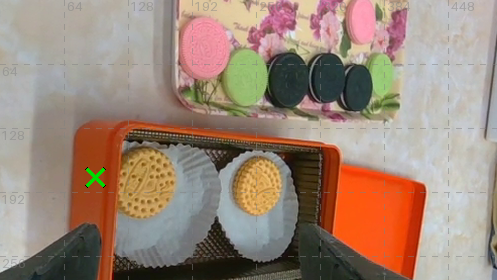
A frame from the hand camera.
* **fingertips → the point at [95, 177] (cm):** 12
